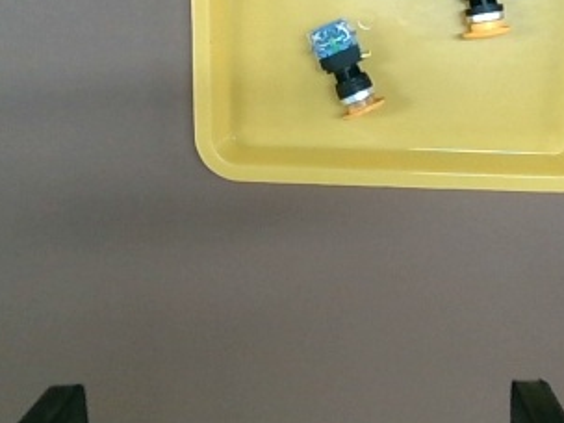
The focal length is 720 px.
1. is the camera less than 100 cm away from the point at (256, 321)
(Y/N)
Y
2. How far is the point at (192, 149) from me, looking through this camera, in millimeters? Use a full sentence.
Measured from the camera, the point at (192, 149) is 621 mm away.
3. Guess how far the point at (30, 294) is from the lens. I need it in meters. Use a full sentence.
From the lens, the point at (30, 294) is about 0.687 m away.
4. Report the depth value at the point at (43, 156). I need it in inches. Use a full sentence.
The depth of the point at (43, 156) is 25.3 in.
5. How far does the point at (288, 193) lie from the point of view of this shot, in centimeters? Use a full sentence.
The camera sees the point at (288, 193) at a depth of 62.2 cm.
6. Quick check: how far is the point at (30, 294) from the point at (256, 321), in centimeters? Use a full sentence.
The straight-line distance between the point at (30, 294) and the point at (256, 321) is 20.9 cm.
